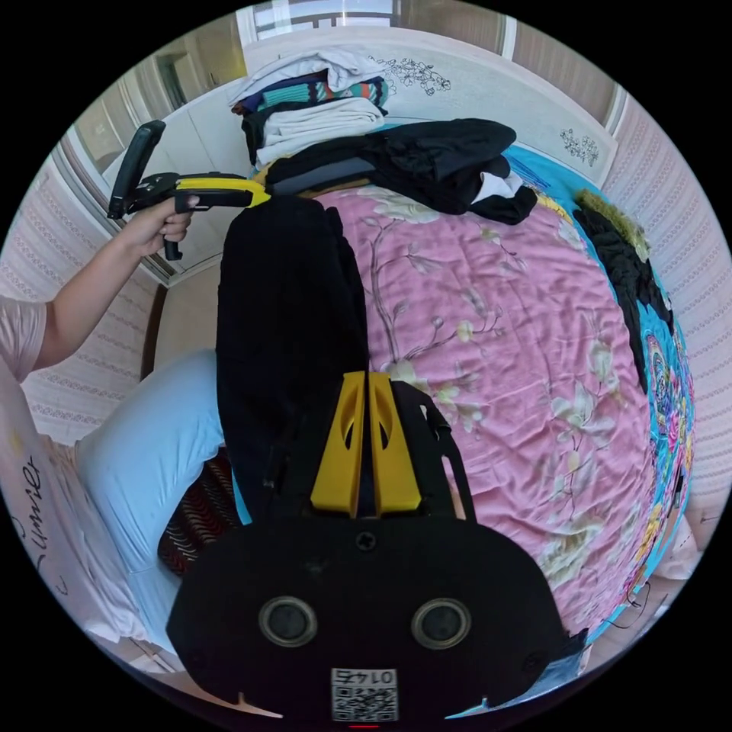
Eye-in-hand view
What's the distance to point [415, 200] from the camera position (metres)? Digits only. 0.317
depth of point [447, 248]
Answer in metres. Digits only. 0.285
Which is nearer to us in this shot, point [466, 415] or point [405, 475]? point [405, 475]
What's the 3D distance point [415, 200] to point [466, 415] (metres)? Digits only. 0.383
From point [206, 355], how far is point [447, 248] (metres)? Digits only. 0.410
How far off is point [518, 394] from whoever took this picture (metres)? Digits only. 0.229
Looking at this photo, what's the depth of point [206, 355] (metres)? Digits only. 0.276
